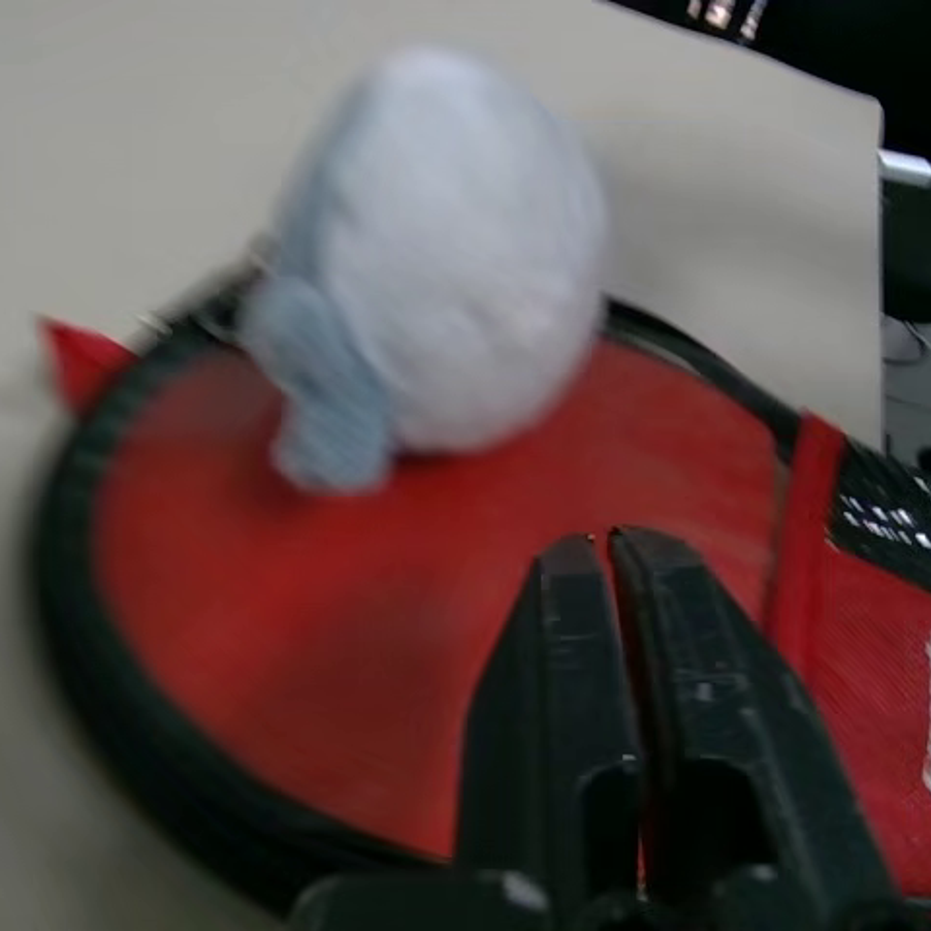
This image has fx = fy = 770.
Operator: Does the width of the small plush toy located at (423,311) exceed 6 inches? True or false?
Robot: False
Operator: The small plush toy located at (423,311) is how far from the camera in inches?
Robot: 5.4 inches
